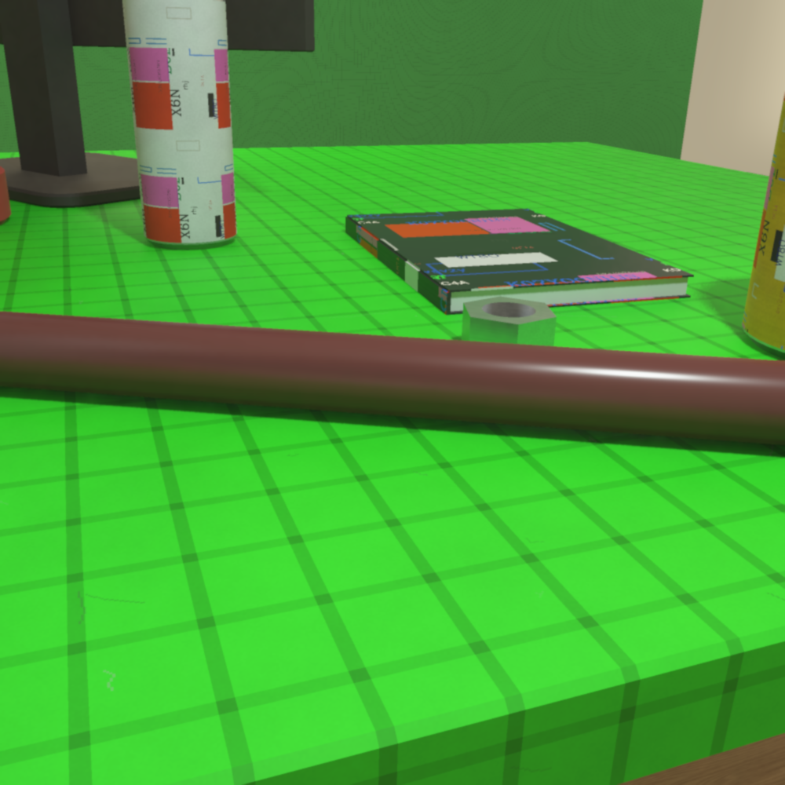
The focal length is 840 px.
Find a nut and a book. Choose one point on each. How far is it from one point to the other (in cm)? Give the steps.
Nut: at (509, 327), depth ≈ 30.3 cm
Book: at (510, 259), depth ≈ 42.0 cm
Offset in the image plane ≈ 4.6 cm
Depth offset = 42.0 − 30.3 = 11.7 cm
Distance = √(offset in the image plane² + depth offset²) = √(4.6² + 11.7²) = 12.6 cm
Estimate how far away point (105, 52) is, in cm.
299.5
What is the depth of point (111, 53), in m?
3.008
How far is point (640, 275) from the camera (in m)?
0.394
